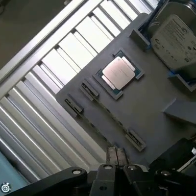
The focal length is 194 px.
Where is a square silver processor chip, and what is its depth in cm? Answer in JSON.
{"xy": [118, 73], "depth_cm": 30.7}
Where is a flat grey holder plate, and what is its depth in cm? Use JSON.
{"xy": [148, 112], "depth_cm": 32.2}
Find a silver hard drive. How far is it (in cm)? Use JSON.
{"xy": [177, 39], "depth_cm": 22.6}
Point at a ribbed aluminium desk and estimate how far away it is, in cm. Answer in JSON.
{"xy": [65, 54], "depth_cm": 33.3}
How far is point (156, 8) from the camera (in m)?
0.223
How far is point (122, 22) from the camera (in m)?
0.326
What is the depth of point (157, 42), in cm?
27.6
